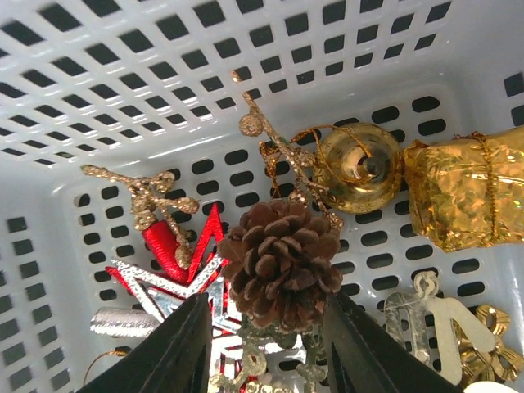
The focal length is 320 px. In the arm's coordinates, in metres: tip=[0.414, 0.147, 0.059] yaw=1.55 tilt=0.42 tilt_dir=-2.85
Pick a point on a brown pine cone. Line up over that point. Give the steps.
Brown pine cone: at (278, 262)
Going straight down, the gripper lands at: (270, 302)
Offset right in the picture ≈ 0.003 m
Offset up in the picture ≈ 0.012 m
Picture right, in the arm's axes = (cos(yaw), sin(yaw)) = (cos(1.55), sin(1.55)) = (0.021, 1.000)
Picture up, in the arm's axes = (-sin(yaw), cos(yaw)) = (-1.000, 0.021)
Move = offset right × picture right + offset up × picture up = 0.003 × (0.021, 1.000) + 0.012 × (-1.000, 0.021) = (-0.012, 0.003) m
New position = tip + move = (0.414, 0.147) + (-0.012, 0.003) = (0.402, 0.150) m
Distance to move = √((-0.012)² + 0.003²) = 0.012 m
Already lined up (within 0.02 m)? 0.012 < 0.02, so yes
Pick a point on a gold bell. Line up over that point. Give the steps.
Gold bell: at (356, 168)
Going straight down, the gripper lands at: (270, 302)
Offset right in the picture ≈ 0.028 m
Offset up in the picture ≈ 0.042 m
Picture right, in the arm's axes = (cos(yaw), sin(yaw)) = (cos(1.55), sin(1.55)) = (0.021, 1.000)
Picture up, in the arm's axes = (-sin(yaw), cos(yaw)) = (-1.000, 0.021)
Move = offset right × picture right + offset up × picture up = 0.028 × (0.021, 1.000) + 0.042 × (-1.000, 0.021) = (-0.041, 0.029) m
New position = tip + move = (0.414, 0.147) + (-0.041, 0.029) = (0.373, 0.176) m
Distance to move = √((-0.041)² + 0.029²) = 0.050 m
Already lined up (within 0.02 m)? 0.050 ≥ 0.02, so no
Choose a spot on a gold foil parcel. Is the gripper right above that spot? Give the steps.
Gold foil parcel: at (458, 192)
Going straight down, the gripper lands at: (270, 302)
Offset right in the picture ≈ 0.056 m
Offset up in the picture ≈ 0.033 m
Picture right, in the arm's axes = (cos(yaw), sin(yaw)) = (cos(1.55), sin(1.55)) = (0.021, 1.000)
Picture up, in the arm's axes = (-sin(yaw), cos(yaw)) = (-1.000, 0.021)
Move = offset right × picture right + offset up × picture up = 0.056 × (0.021, 1.000) + 0.033 × (-1.000, 0.021) = (-0.032, 0.057) m
New position = tip + move = (0.414, 0.147) + (-0.032, 0.057) = (0.382, 0.204) m
Distance to move = √((-0.032)² + 0.057²) = 0.065 m
Lined up (within 0.02 m)? 0.065 ≥ 0.02, so no
